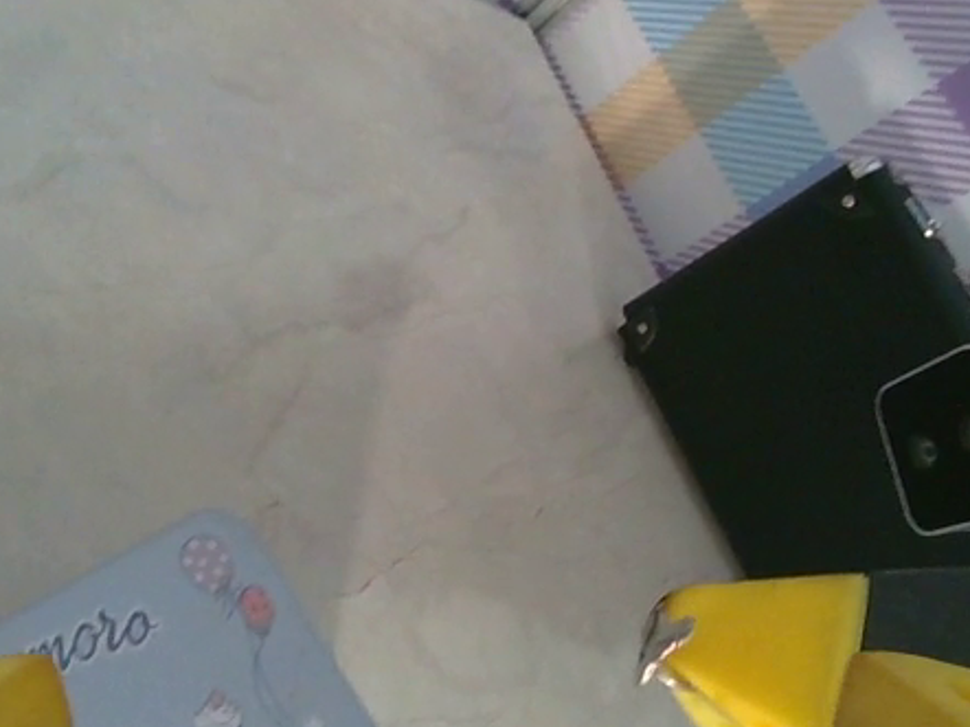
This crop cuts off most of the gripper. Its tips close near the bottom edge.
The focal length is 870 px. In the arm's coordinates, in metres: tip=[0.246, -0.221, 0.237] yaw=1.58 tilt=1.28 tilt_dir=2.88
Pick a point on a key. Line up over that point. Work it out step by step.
Key: pixel (663, 644)
Spot straight below the gripper: below the image
Error right in the image ≈ 0.081 m
Error up in the image ≈ 0.038 m
Image right, in the arm's axes = (cos(yaw), sin(yaw)) = (cos(1.58), sin(1.58)) = (-0.009, 1.000)
Image up, in the arm's axes = (-sin(yaw), cos(yaw)) = (-1.000, -0.009)
Move = error right · image right + error up · image up = 0.081 · (-0.009, 1.000) + 0.038 · (-1.000, -0.009) = (-0.039, 0.081) m
Goal = tip + move = (0.246, -0.221) + (-0.039, 0.081) = (0.207, -0.140) m
Length of the move = √((-0.039)² + 0.081²) = 0.090 m
Lined up to begin with (within 0.02 m)? 0.090 ≥ 0.02, so no
